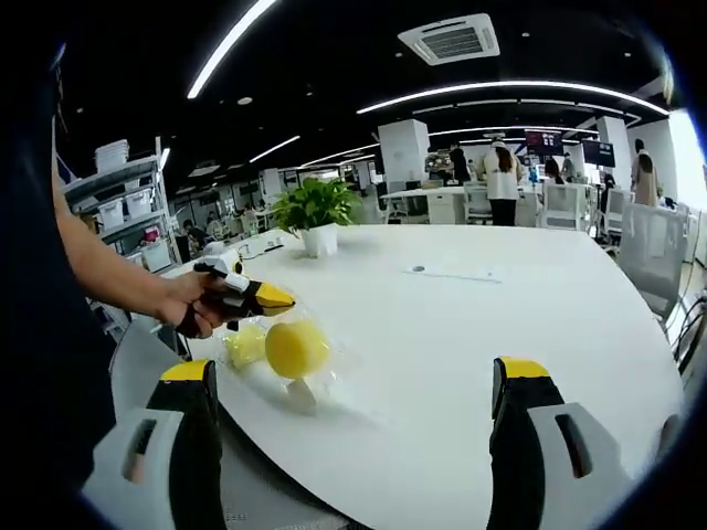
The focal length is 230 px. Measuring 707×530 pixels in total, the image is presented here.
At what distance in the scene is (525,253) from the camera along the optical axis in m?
0.626

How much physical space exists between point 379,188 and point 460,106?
305.8cm

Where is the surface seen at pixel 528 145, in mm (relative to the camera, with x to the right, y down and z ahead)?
(2287, -1525, 2152)

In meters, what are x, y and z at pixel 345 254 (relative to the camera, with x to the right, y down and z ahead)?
(-0.040, -0.025, 0.943)

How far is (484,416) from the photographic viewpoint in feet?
0.674

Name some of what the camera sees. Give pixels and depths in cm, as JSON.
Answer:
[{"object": "table", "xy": [464, 321], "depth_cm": 40.0}]

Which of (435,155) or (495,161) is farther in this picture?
(435,155)

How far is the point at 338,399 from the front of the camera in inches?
11.33

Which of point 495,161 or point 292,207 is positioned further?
point 495,161

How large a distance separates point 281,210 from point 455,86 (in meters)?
3.810

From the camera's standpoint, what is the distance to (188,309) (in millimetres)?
271

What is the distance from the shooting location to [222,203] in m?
5.352

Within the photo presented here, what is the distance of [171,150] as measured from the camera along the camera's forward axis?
3.176 metres

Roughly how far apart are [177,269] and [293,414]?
1.611m

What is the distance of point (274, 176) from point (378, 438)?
6249mm

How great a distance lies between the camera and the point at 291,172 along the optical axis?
5.704m

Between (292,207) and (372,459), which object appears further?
(292,207)

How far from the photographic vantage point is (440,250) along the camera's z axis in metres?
0.802
